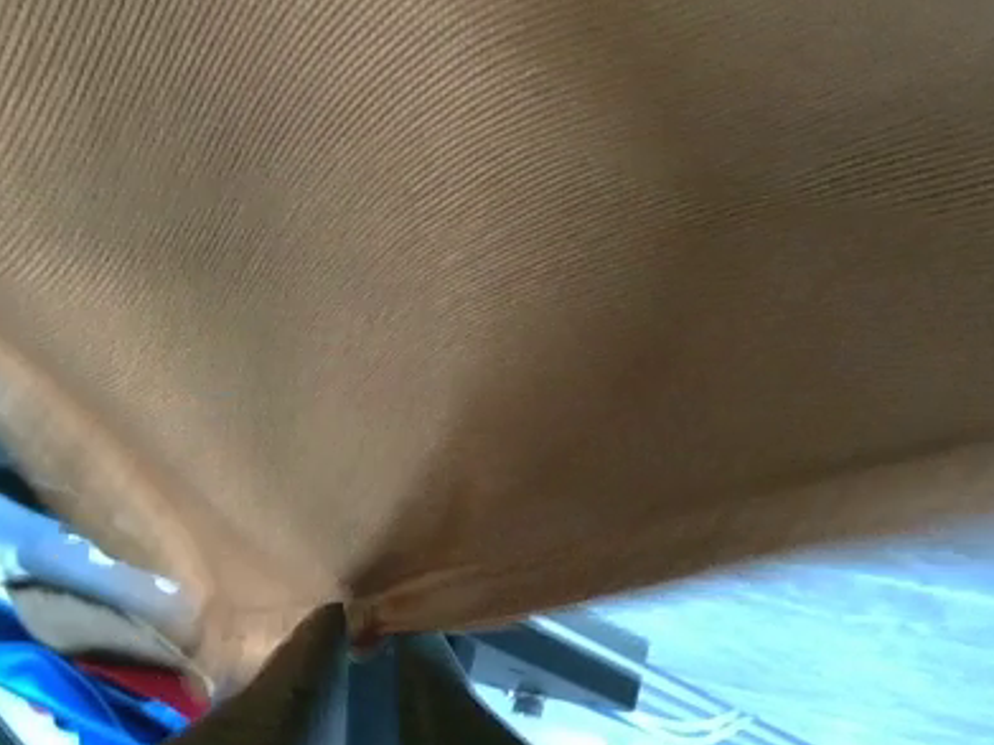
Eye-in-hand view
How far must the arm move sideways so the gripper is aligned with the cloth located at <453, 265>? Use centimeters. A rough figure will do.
1 cm to the right
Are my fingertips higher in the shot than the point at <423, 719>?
yes
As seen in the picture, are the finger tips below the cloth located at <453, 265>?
yes
